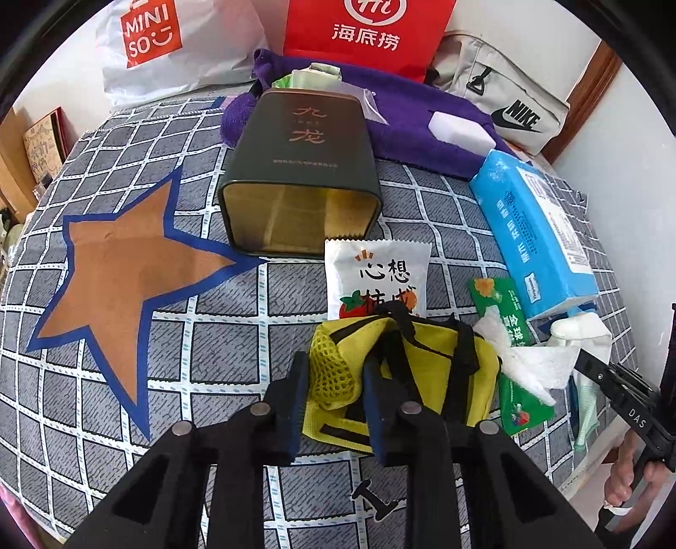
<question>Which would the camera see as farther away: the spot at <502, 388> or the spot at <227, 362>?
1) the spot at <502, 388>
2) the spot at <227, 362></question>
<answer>1</answer>
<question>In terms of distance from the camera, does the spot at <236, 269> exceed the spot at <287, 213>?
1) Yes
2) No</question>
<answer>1</answer>
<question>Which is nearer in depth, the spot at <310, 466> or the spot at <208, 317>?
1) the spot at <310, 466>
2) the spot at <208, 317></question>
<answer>1</answer>
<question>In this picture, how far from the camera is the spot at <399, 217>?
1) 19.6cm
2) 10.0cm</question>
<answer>1</answer>
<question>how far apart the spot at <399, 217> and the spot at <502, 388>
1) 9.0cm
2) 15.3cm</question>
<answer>2</answer>
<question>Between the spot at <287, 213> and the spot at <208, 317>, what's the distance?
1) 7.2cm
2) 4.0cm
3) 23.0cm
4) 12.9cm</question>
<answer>1</answer>
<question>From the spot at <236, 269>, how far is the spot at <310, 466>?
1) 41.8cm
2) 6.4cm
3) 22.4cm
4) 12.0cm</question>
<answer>4</answer>
